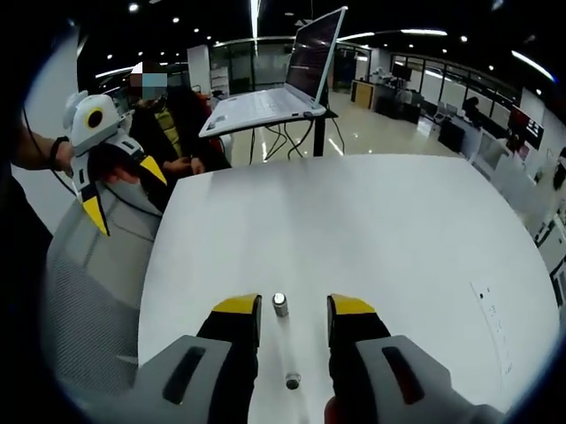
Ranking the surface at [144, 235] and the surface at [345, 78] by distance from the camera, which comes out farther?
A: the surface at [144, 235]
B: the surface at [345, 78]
B
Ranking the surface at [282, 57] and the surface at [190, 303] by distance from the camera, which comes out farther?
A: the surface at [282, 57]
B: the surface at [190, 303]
A
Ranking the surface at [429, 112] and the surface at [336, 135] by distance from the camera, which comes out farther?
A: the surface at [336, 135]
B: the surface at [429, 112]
B
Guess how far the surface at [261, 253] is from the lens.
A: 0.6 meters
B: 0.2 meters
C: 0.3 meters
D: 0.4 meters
C
